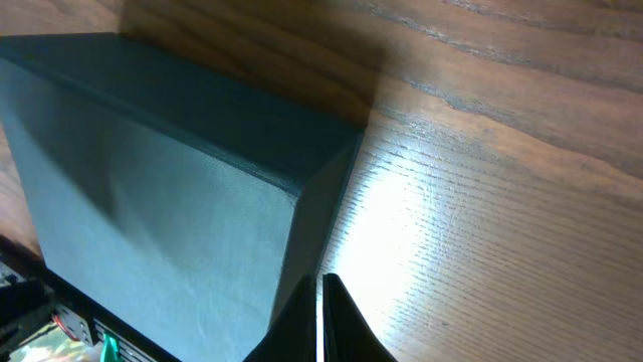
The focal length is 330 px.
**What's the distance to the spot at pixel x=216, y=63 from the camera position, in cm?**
21.4 cm, roughly.

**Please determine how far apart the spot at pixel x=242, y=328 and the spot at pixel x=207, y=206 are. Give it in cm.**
roughly 7.7 cm

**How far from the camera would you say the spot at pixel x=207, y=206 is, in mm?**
It's about 150 mm away.

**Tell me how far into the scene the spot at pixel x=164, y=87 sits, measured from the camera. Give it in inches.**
I'd say 6.9 in.

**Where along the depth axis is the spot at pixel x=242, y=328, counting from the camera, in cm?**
The camera is 18.0 cm from the spot at pixel x=242, y=328.

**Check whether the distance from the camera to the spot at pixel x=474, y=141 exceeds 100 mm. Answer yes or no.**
yes

